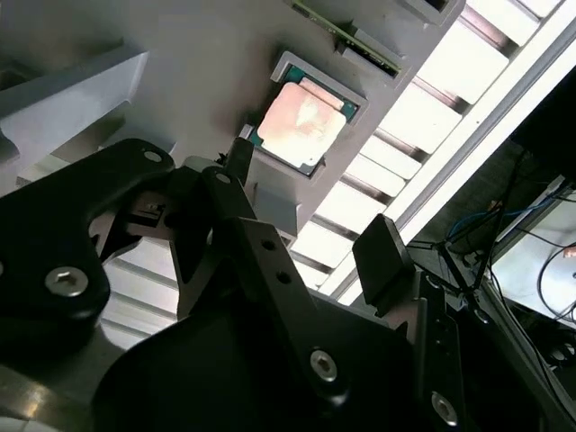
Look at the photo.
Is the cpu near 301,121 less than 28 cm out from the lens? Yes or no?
yes
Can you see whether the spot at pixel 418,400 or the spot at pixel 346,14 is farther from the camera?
the spot at pixel 346,14
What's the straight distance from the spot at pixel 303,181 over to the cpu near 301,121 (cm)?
4.1 cm
